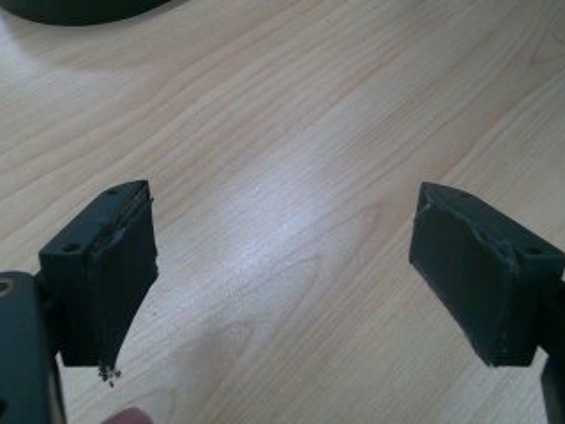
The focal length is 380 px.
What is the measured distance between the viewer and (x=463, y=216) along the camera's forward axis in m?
0.091

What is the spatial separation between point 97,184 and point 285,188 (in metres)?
0.087

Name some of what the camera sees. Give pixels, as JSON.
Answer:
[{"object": "tray", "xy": [80, 7]}]

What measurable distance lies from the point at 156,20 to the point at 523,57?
219 mm

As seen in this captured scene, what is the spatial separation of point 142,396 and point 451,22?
0.264 metres

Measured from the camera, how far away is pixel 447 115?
205 millimetres

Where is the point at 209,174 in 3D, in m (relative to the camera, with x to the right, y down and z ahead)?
(-0.035, -0.018, 0.178)

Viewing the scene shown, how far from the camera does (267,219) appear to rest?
0.555 feet

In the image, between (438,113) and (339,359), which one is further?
(438,113)

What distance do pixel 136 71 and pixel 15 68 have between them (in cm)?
6.9

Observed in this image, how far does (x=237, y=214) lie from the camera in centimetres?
16.9

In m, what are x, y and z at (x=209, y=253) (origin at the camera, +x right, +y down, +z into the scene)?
(-0.031, 0.017, 0.160)

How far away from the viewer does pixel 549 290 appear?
77mm

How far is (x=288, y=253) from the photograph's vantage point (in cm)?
16.2

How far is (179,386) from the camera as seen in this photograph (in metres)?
0.135

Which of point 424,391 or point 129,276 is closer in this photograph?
point 129,276

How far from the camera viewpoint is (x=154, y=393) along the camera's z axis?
0.439 ft

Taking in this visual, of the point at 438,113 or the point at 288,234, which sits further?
the point at 438,113
